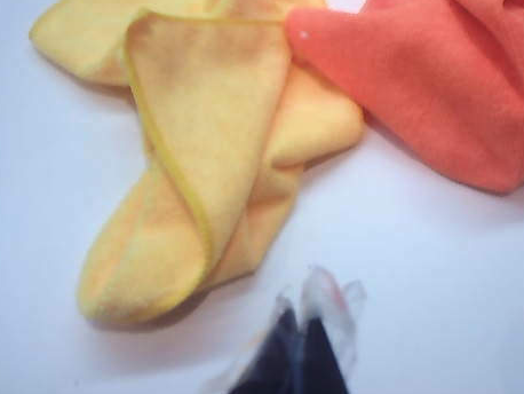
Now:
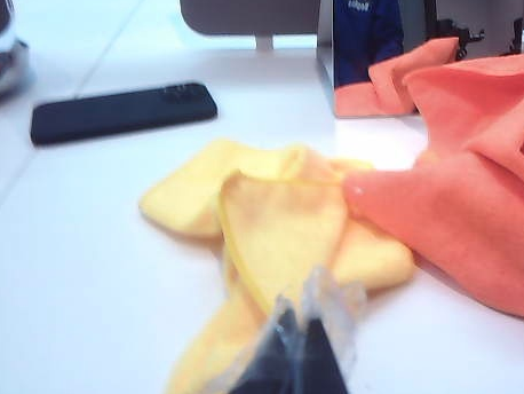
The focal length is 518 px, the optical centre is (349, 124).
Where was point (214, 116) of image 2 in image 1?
out of view
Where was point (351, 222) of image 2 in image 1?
[294, 70]
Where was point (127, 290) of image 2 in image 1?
[25, 150]
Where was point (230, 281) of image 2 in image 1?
[148, 150]
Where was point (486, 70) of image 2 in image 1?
out of view
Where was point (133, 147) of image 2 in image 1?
out of view
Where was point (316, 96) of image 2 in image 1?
out of view
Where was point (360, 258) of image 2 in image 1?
[304, 120]
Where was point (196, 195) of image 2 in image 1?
[102, 26]
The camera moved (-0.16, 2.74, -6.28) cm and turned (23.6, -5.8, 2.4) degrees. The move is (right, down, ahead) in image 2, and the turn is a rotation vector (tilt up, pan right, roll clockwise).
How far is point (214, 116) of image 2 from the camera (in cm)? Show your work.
In image 1: out of view, so can't triangulate
Depth ≈ 51.6 cm
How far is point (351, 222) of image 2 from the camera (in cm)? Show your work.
In image 1: (294, 70)
Lens distortion: small
Corrected for the turn = (294, 70) rotated by (-23.6, 5.8, -2.4) degrees = (348, 290)
Shift in y = 290 - 222 = 68 px
Pixels from centre = 290 - 124 = 166 px
Depth = (focal length × move down - pixels from centre × move ahead) / shift = (518 × 2.74 - 166 × (-6.28)) / 68 = (1419.32 - (-1042.48)) / 68 = 2461.8 / 68 = 36.2 cm
